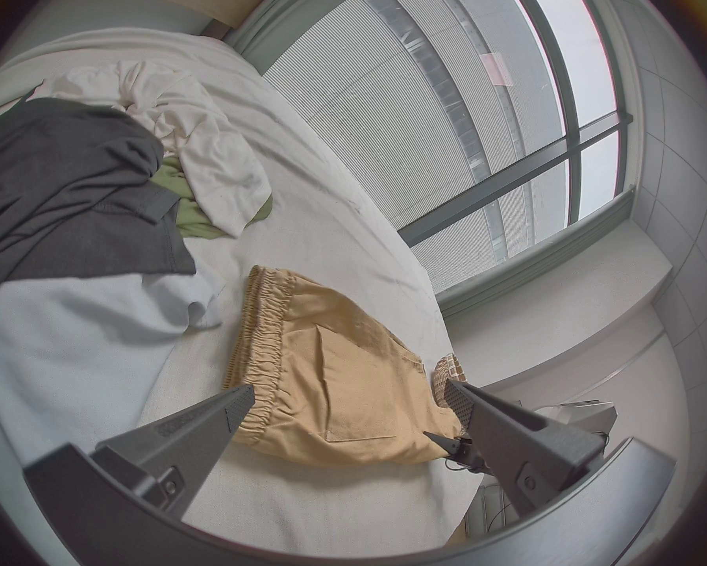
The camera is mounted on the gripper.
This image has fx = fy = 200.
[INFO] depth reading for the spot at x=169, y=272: 12 centimetres
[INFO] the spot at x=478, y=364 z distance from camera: 167 centimetres
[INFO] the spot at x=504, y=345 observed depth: 160 centimetres
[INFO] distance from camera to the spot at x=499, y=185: 114 centimetres
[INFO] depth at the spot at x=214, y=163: 19 centimetres
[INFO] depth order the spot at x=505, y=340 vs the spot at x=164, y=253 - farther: the spot at x=505, y=340
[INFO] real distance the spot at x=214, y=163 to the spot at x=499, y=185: 158 centimetres
